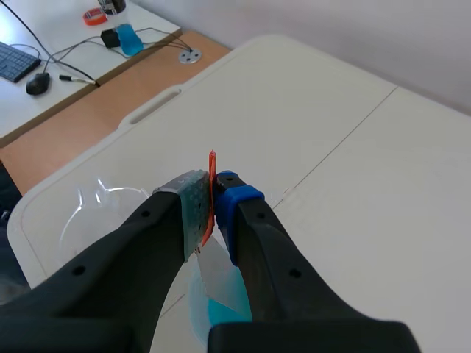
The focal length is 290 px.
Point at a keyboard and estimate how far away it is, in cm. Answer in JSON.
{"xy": [17, 62], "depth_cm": 95.9}
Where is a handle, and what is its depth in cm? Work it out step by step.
Position in the image: (167, 95)
Opposite edges: (119, 127), (181, 85)
Span in the image = √((181 - 119)² + (127 - 85)²) = 75 px
Real span ≈ 12.7 cm
Depth = focal length · real span / span in the image = 290 · 12.7 / 75 = 49.1 cm
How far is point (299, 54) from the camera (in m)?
0.501
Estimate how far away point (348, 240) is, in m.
0.319
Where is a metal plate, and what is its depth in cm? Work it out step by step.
Position in the image: (187, 56)
Opposite edges: (179, 56), (201, 56)
Span in the image = 201 - 179 = 22 px
Real span ≈ 7.2 cm
Depth = focal length · real span / span in the image = 290 · 7.2 / 22 = 94.9 cm
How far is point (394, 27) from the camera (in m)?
0.510
